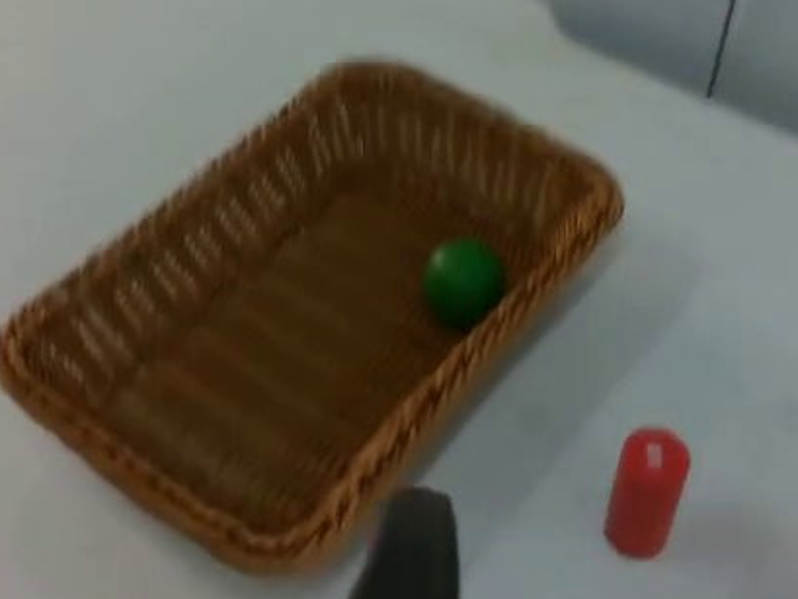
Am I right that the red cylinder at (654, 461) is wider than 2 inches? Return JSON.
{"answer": false}
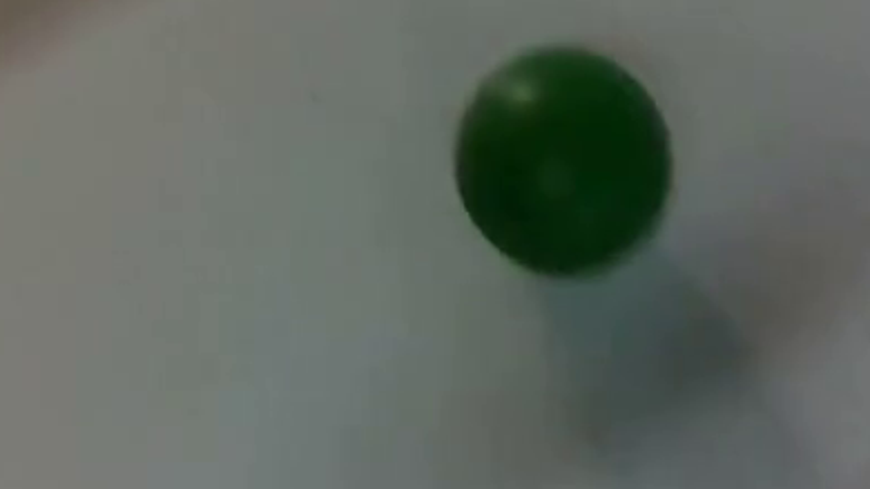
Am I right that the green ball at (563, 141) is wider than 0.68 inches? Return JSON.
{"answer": true}
